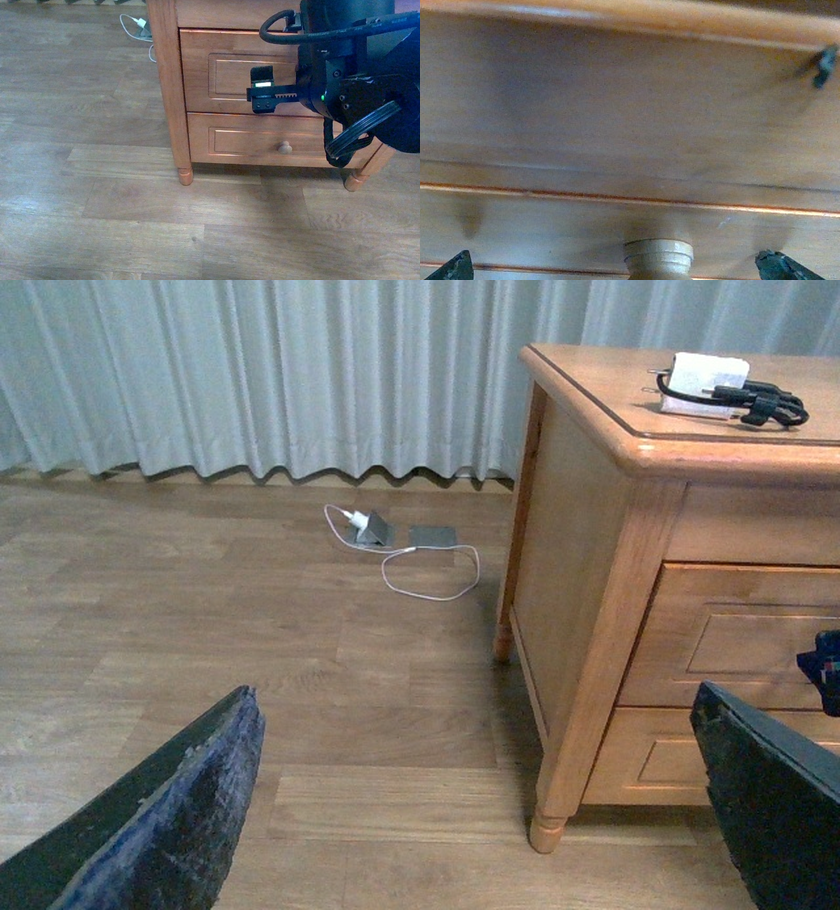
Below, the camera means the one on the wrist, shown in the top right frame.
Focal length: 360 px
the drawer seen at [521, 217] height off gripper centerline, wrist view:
0.022 metres up
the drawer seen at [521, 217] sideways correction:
0.022 metres left
